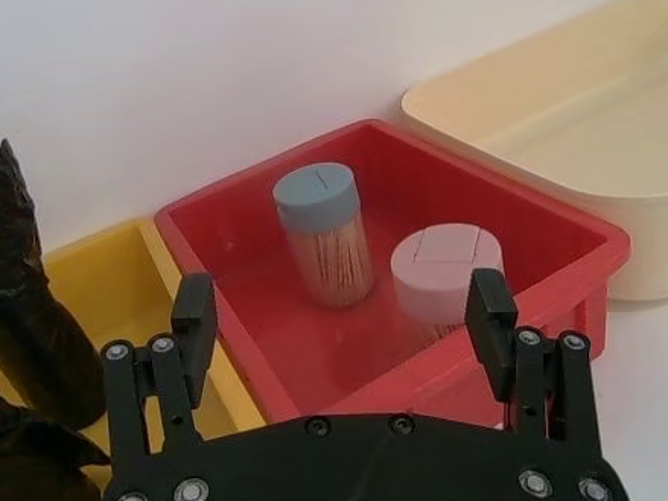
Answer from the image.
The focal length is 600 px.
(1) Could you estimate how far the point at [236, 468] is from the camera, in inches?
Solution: About 4.4 in
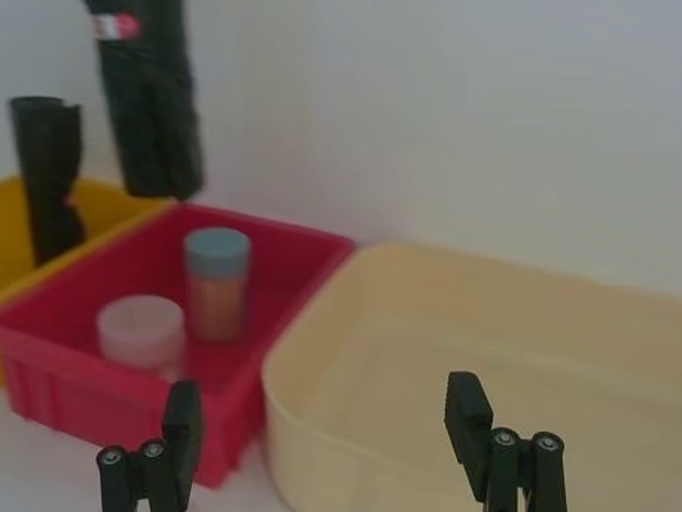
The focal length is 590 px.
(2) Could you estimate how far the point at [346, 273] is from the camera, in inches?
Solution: About 18.1 in
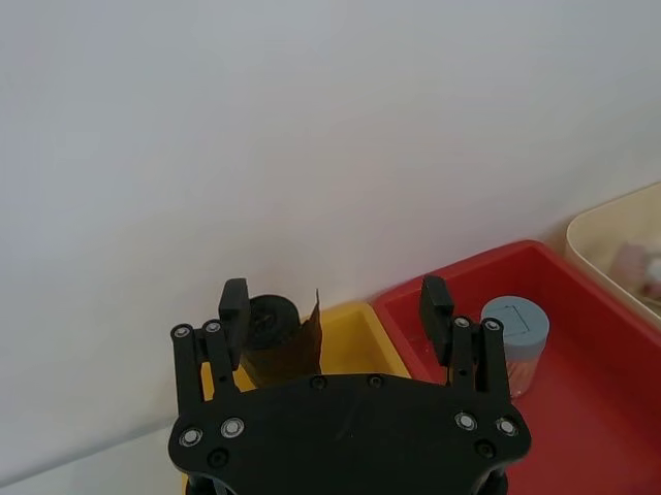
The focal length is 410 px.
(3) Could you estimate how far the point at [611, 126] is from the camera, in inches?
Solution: About 15.6 in
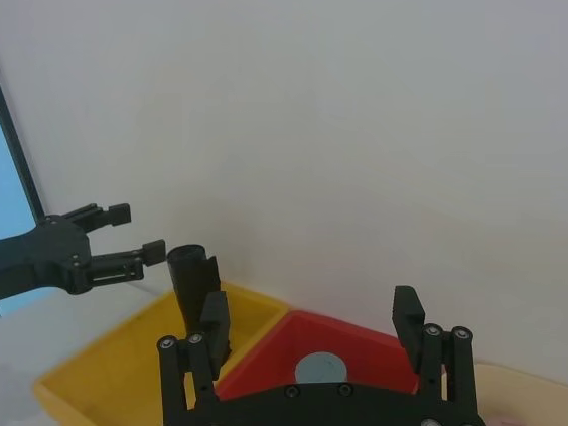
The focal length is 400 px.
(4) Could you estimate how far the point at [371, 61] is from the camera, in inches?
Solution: About 13.5 in
